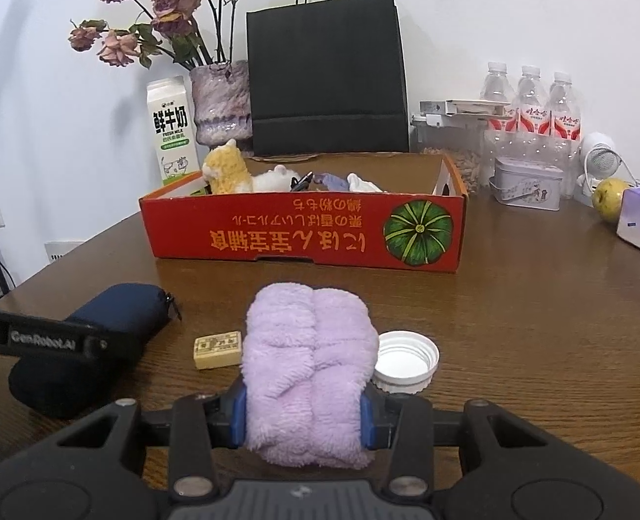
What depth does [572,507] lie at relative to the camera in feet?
0.129

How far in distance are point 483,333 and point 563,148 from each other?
468 millimetres

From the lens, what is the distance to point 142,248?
1.399ft

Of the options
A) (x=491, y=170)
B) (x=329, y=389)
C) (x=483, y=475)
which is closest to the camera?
(x=483, y=475)

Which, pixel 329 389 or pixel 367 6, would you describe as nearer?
pixel 329 389

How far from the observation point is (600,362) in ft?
0.605

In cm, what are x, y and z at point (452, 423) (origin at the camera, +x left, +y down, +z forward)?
(-3.6, 4.3, 8.5)

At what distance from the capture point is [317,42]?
49.8cm

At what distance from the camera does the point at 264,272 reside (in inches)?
13.16

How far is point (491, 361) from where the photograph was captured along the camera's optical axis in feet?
0.666

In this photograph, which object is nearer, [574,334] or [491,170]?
[574,334]

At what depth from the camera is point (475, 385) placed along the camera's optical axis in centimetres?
18.6

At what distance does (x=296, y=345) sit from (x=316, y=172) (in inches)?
16.96

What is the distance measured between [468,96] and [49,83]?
111.1cm

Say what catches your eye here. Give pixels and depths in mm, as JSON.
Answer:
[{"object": "purple towel", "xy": [308, 372], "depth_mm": 117}, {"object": "red box", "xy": [301, 229], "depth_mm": 324}]

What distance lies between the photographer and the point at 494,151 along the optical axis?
529mm

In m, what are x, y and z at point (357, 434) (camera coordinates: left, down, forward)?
(-0.012, 0.054, 0.104)

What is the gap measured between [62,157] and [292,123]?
80.0 cm
